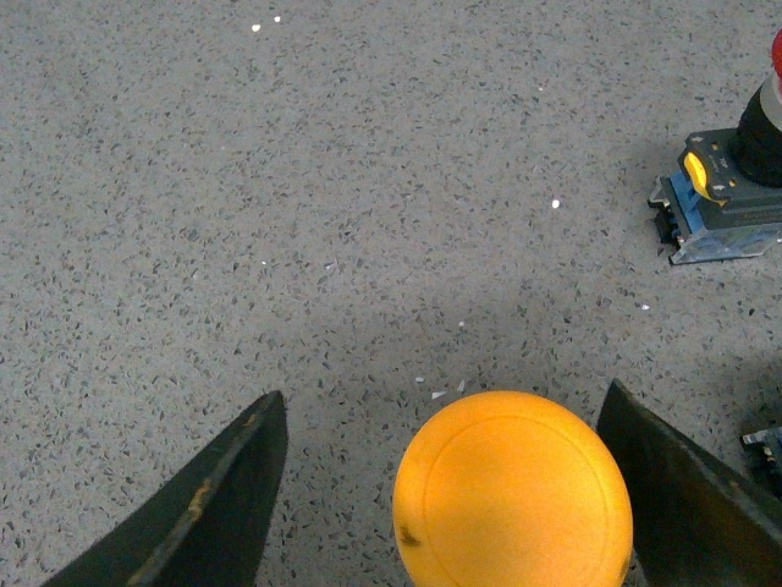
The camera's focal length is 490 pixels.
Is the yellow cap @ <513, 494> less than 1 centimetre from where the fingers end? No.
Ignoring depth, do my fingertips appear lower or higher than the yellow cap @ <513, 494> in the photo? Higher.
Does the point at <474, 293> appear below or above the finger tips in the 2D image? Above.
